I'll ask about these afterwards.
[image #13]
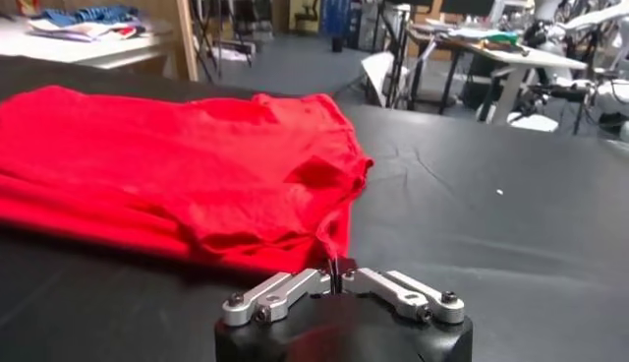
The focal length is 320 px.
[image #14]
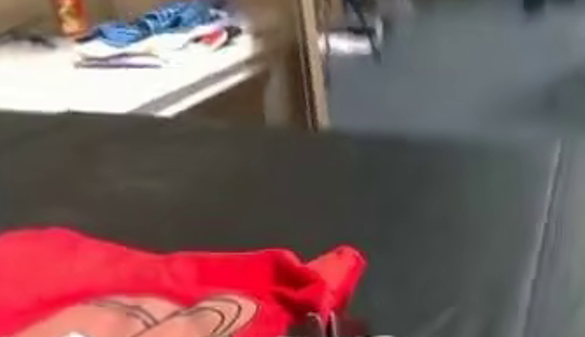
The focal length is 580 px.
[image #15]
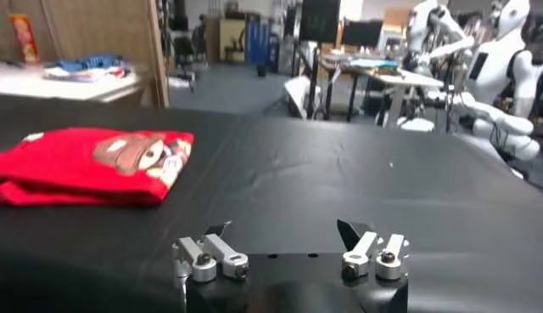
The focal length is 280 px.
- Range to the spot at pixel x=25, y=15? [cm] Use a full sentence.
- From the lens, the spot at pixel x=25, y=15 is about 137.6 centimetres away.
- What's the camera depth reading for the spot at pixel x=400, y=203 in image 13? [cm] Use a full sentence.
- The distance between the lens and the spot at pixel x=400, y=203 in image 13 is 33.5 centimetres.
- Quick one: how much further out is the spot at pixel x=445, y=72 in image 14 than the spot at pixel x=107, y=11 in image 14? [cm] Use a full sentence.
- The depth gap between the spot at pixel x=107, y=11 in image 14 and the farther spot at pixel x=445, y=72 in image 14 is 93.5 centimetres.
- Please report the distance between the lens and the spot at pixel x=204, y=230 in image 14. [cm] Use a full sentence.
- In camera coordinates, the spot at pixel x=204, y=230 in image 14 has a depth of 37.6 centimetres.
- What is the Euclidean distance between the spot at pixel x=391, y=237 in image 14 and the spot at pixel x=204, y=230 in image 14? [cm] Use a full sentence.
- As the crow flies, the spot at pixel x=391, y=237 in image 14 to the spot at pixel x=204, y=230 in image 14 is 13.1 centimetres.
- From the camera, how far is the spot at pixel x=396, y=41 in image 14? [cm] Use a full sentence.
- The spot at pixel x=396, y=41 in image 14 is at a depth of 299.3 centimetres.
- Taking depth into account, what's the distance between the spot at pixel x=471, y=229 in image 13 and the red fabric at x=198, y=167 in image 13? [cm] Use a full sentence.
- As the crow flies, the spot at pixel x=471, y=229 in image 13 to the red fabric at x=198, y=167 in image 13 is 27.3 centimetres.
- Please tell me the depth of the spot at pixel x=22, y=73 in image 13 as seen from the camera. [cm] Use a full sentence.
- The depth of the spot at pixel x=22, y=73 in image 13 is 59.2 centimetres.
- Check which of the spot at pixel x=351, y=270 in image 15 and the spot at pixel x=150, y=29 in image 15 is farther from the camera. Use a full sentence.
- Of the two, the spot at pixel x=351, y=270 in image 15 and the spot at pixel x=150, y=29 in image 15, the farther is the spot at pixel x=150, y=29 in image 15.
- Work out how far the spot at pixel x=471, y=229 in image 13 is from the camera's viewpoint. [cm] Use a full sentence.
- Looking through the camera, the spot at pixel x=471, y=229 in image 13 is about 30.7 centimetres away.
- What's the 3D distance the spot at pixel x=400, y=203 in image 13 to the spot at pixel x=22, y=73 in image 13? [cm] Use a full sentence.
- The real-world distance between the spot at pixel x=400, y=203 in image 13 and the spot at pixel x=22, y=73 in image 13 is approximately 71.6 centimetres.
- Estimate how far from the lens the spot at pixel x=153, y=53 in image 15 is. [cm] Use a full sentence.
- The z-distance from the camera to the spot at pixel x=153, y=53 in image 15 is 151.0 centimetres.
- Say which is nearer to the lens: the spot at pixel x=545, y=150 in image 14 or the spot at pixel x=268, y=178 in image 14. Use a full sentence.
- Comparing the spot at pixel x=545, y=150 in image 14 and the spot at pixel x=268, y=178 in image 14, the smaller distance from the camera belongs to the spot at pixel x=545, y=150 in image 14.
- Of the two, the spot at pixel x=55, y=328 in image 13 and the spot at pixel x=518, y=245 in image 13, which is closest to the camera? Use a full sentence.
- From the camera's viewpoint, the closer of the spot at pixel x=55, y=328 in image 13 and the spot at pixel x=518, y=245 in image 13 is the spot at pixel x=55, y=328 in image 13.
